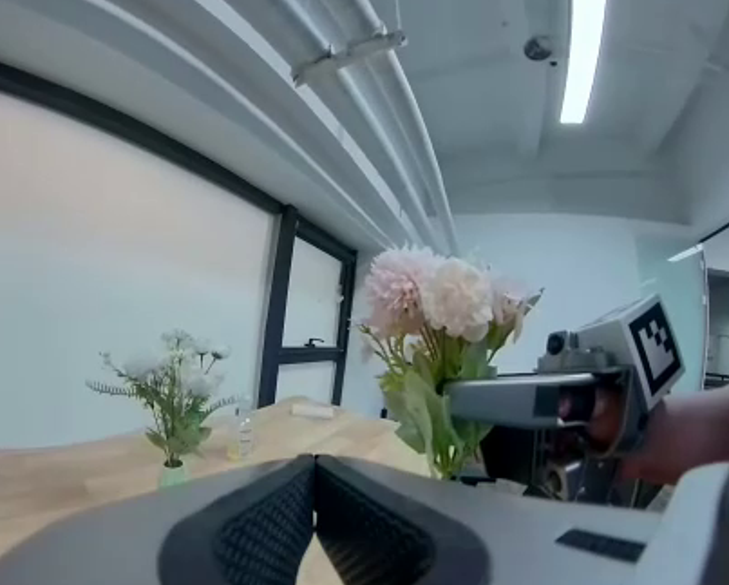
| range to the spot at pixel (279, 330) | 148.3 centimeters |
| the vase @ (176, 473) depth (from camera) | 27.4 centimeters |
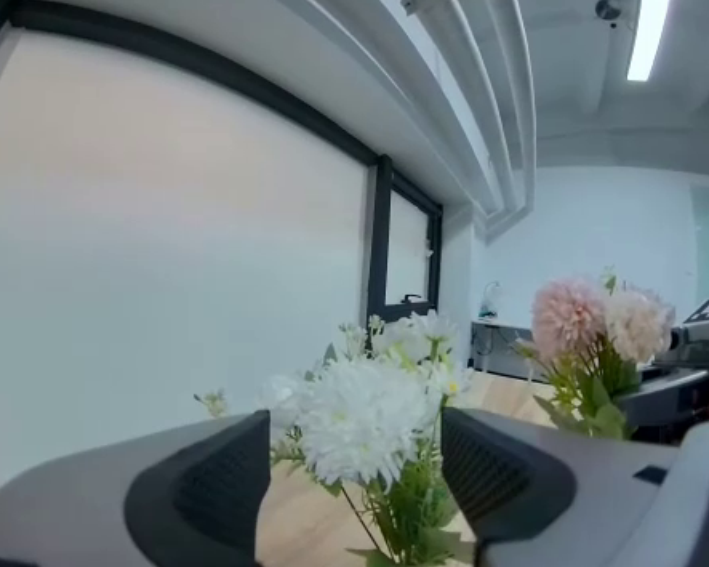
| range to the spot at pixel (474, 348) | 226.5 centimeters |
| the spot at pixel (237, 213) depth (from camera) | 75.4 centimeters |
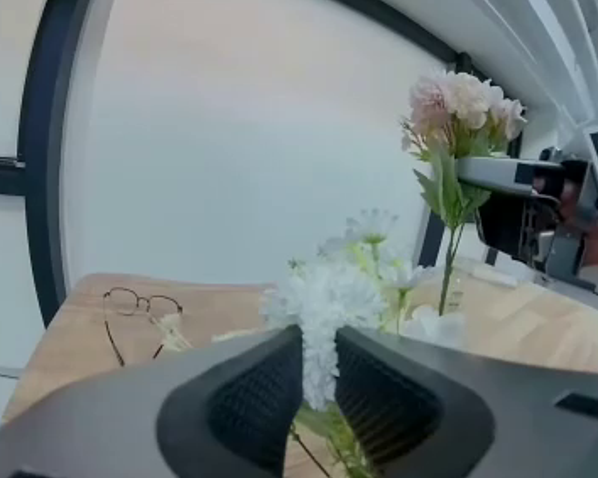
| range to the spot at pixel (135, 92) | 64.3 centimeters |
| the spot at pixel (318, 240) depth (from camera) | 109.1 centimeters |
